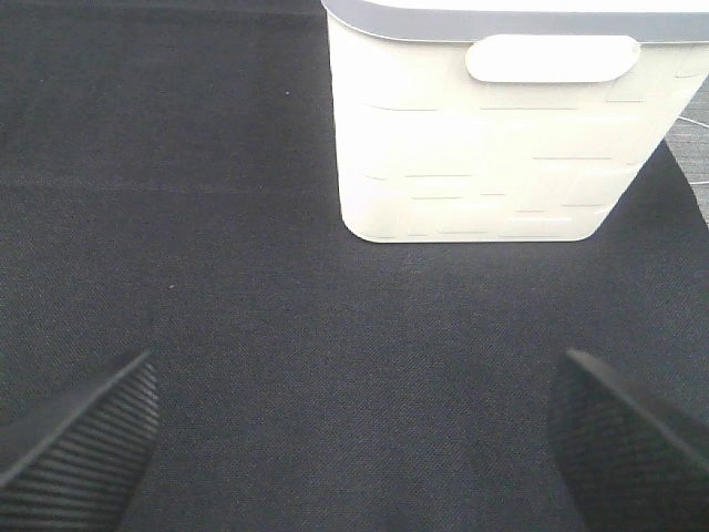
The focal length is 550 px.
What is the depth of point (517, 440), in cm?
35.8
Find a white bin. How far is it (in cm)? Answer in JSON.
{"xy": [475, 167], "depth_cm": 38.0}
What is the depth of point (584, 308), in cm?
42.4
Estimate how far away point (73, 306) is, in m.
0.404
